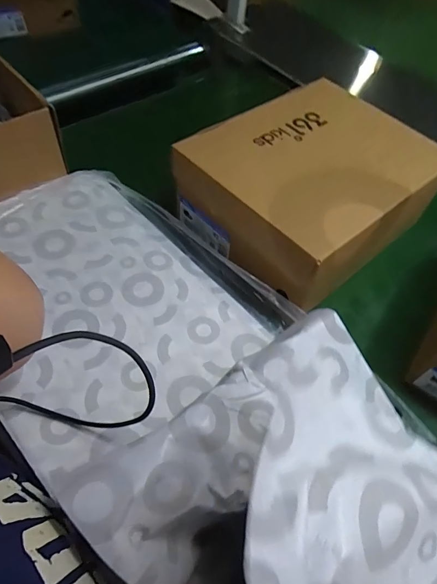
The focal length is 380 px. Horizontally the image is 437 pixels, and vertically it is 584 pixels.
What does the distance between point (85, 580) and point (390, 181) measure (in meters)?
0.52

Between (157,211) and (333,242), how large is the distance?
23.1 cm

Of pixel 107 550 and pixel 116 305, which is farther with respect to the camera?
pixel 116 305

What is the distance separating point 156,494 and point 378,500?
133 millimetres

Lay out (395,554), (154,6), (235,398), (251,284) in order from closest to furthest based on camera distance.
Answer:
(395,554) → (235,398) → (251,284) → (154,6)

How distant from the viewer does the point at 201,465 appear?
0.25 metres

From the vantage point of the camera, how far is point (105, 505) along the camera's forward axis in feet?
0.70

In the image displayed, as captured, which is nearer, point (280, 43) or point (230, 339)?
point (230, 339)

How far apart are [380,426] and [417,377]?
238 millimetres

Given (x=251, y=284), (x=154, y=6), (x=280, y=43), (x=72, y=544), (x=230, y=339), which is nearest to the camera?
(x=72, y=544)

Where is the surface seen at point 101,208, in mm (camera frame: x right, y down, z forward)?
(-147, -98, 495)

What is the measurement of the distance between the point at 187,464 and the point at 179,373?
0.15 m

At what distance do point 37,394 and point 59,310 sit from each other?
0.10m

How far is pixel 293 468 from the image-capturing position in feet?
0.60

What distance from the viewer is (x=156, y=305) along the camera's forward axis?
429mm

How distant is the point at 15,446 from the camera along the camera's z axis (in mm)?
314

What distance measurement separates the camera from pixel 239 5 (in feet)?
2.75

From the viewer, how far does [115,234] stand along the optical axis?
471mm

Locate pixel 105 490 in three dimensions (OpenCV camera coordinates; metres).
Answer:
(-0.071, 0.125, 0.218)

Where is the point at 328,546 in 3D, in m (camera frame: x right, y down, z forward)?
(0.052, 0.122, 0.163)

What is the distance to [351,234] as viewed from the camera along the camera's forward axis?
0.43m

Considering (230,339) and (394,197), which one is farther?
(394,197)

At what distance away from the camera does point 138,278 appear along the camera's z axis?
1.457 ft
